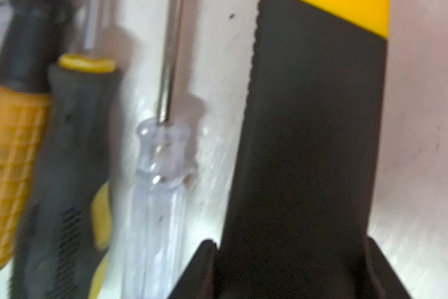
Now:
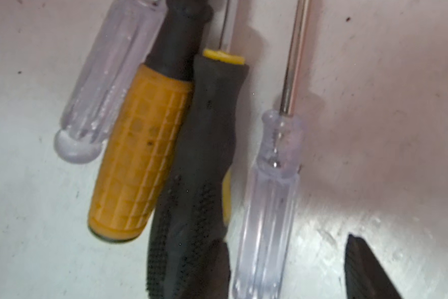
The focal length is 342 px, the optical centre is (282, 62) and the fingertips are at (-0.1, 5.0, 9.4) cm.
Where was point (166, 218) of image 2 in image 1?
[23, 251]
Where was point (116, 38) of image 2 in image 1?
out of view
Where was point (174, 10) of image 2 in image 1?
[20, 12]
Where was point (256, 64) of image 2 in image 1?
[130, 67]
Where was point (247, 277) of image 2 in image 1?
[133, 298]
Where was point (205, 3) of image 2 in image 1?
[60, 2]
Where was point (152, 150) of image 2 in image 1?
[2, 175]
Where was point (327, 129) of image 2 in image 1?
[215, 135]
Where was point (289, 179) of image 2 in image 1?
[173, 193]
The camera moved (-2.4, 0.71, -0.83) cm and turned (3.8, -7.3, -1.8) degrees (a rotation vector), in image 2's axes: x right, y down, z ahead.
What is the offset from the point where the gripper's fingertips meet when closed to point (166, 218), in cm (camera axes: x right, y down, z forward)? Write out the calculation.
Same point in image 1: (23, 251)
Lens distortion: small
Corrected for the turn = (23, 251) rotated by (-3.8, 7.3, 1.8) degrees = (72, 257)
Parallax in x = 72 - 166 = -94 px
Pixels from centre = 72 - 282 = -210 px
Depth = (focal length * move right - pixels from centre * move ahead) / parallax = (342 * (-2.4) - (-210) * (-0.83)) / (-94) = (-820.8 - 174.3) / (-94) = -995.1 / (-94) = 10.6 cm
Right of the camera ≈ -3.6 cm
Down from the camera ≈ 4.5 cm
From the fingertips = (right, down, depth) - fingertips = (-3.6, 4.5, 10.6) - (-0.1, 5.0, 9.4) = (-3.5, -0.5, 1.2) cm
Would the fingertips close on that exact spot? maybe
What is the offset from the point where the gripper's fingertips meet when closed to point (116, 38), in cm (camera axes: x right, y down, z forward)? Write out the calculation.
Same point in image 1: out of view, so can't triangulate
Depth ≈ 11.5 cm
Right of the camera = (x - centre x) * depth / focal length = (116 - 282) * 11.5 / 342 = -5.6 cm
Down from the camera = (y - centre y) * depth / focal length = (38 - 62) * 11.5 / 342 = -0.8 cm
From the fingertips = (right, down, depth) - fingertips = (-5.6, -0.8, 11.5) - (-0.1, 5.0, 9.4) = (-5.5, -5.8, 2.1) cm
Would the fingertips close on that exact spot? no
